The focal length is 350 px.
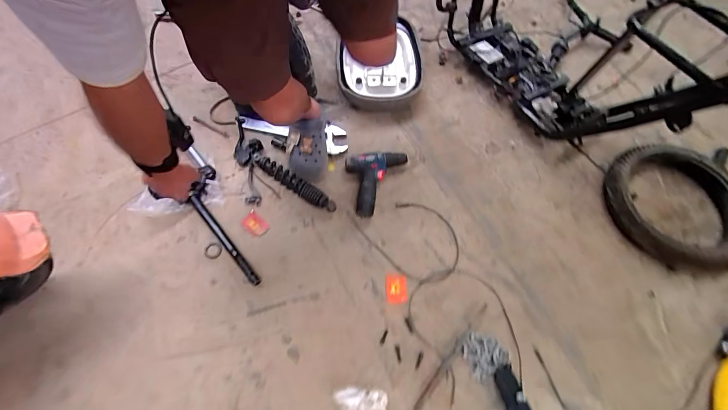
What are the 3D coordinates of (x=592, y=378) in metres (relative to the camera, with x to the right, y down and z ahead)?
(0.515, 0.390, 0.789)

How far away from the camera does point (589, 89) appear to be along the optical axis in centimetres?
111.5

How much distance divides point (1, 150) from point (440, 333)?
1345 millimetres

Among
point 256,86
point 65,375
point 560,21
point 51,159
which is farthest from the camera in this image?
point 560,21

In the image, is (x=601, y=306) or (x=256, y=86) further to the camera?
(x=601, y=306)

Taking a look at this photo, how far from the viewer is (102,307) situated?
0.859 metres

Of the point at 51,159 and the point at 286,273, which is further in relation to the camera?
the point at 51,159

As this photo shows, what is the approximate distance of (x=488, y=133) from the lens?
107.0 cm

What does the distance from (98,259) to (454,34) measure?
1.279m

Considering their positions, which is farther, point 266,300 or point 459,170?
point 459,170

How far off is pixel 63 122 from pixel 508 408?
1.477 meters

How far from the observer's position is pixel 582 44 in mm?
1237

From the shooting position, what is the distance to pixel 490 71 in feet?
3.573

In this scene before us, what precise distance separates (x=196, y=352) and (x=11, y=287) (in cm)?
41.0

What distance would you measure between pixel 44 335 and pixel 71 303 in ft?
0.265

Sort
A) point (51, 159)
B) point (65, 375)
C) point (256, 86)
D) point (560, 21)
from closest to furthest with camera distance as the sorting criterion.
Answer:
point (256, 86) < point (65, 375) < point (51, 159) < point (560, 21)

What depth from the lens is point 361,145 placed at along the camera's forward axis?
1.063 m

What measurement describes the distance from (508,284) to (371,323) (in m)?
0.356

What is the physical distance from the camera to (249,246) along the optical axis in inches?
36.49

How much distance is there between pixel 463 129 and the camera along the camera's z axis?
108.0 centimetres

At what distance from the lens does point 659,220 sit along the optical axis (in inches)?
36.69

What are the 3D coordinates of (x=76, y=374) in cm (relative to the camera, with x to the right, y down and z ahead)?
(-65.6, 38.6, 80.0)

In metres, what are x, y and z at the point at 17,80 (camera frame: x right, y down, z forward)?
(-1.157, -0.413, 1.170)
